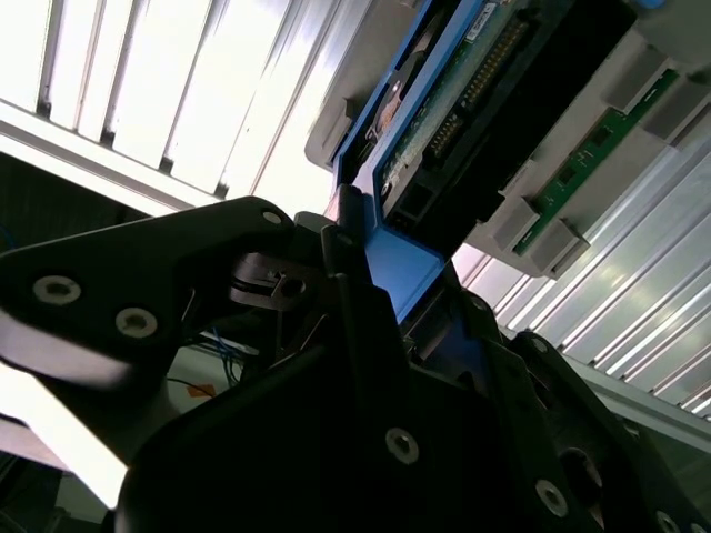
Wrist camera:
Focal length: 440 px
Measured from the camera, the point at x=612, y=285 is 355mm away.
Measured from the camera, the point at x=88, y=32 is 256mm away.
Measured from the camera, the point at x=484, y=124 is 108mm away.
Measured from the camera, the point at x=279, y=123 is 285mm away.
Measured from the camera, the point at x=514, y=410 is 83mm away.
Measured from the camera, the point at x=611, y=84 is 264mm away.
